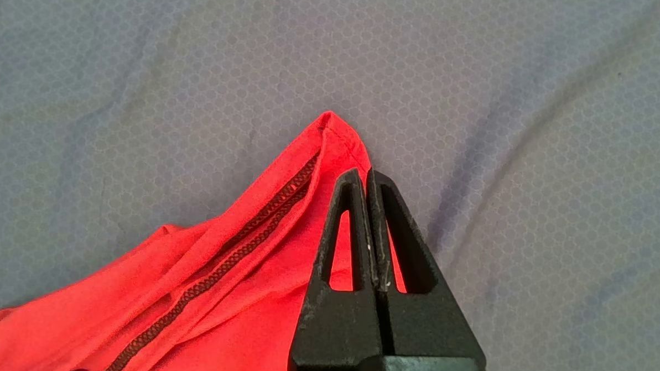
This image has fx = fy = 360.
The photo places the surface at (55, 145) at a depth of 23.9 centimetres.
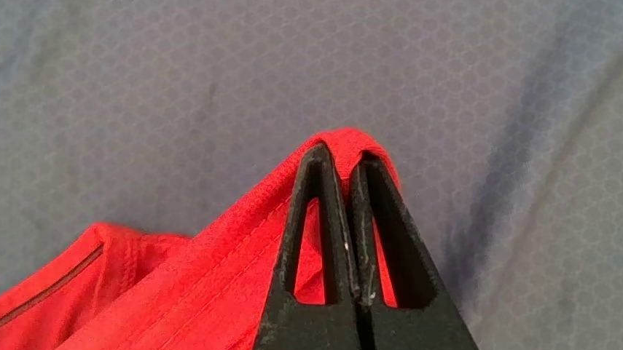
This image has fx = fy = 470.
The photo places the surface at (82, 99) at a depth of 22.2 centimetres.
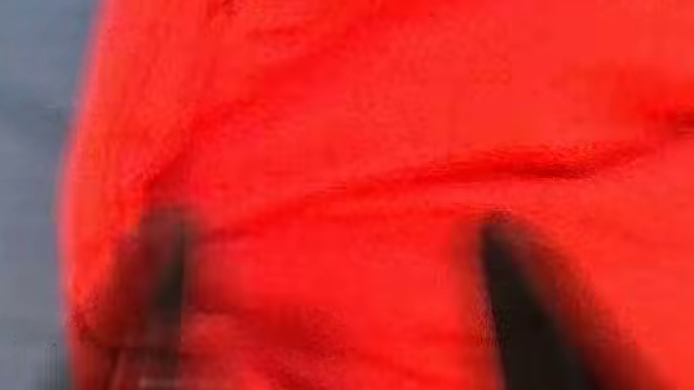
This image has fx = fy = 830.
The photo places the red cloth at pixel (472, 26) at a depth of 18.0 centimetres.
